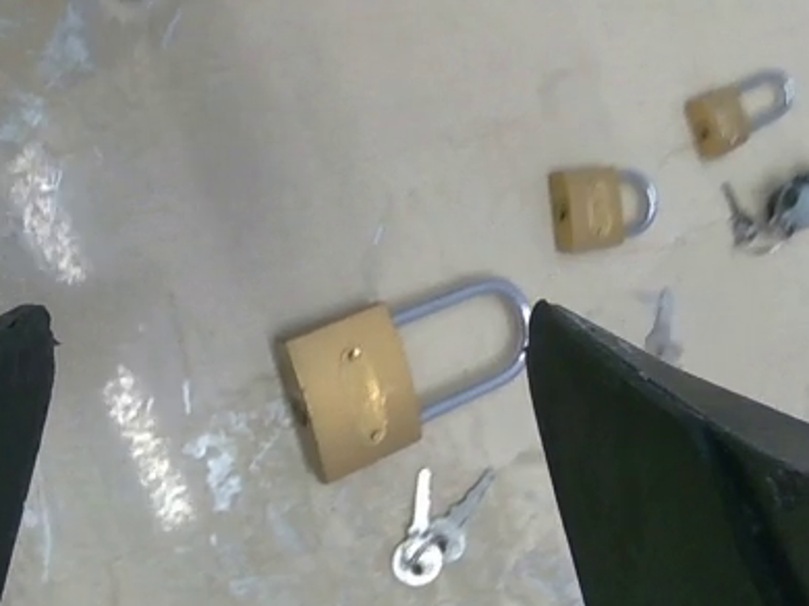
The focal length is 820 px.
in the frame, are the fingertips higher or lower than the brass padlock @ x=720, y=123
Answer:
lower
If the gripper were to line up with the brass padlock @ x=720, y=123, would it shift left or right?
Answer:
right
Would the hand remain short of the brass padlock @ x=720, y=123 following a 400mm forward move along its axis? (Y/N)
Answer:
N
